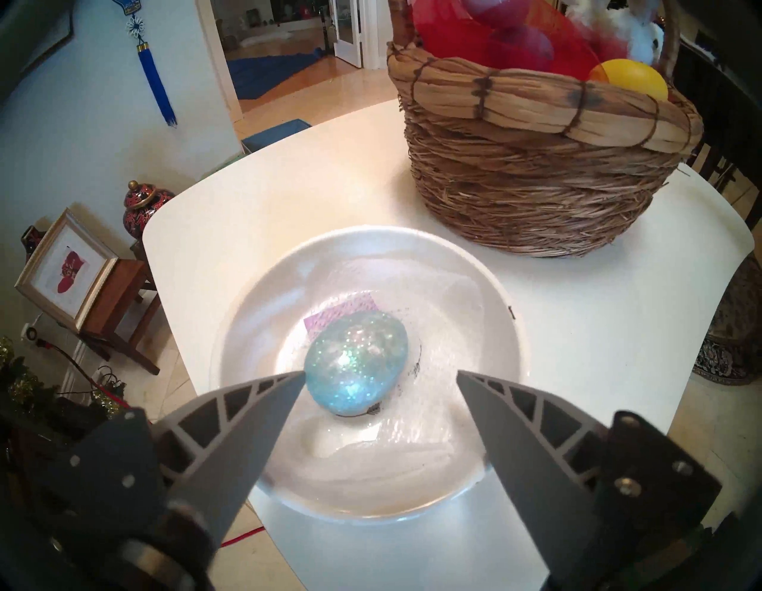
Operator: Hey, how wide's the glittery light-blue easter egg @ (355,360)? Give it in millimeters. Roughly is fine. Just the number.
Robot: 52
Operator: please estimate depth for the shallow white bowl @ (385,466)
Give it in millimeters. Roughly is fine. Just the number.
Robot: 125
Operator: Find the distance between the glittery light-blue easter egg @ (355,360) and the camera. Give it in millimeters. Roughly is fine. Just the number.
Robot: 119
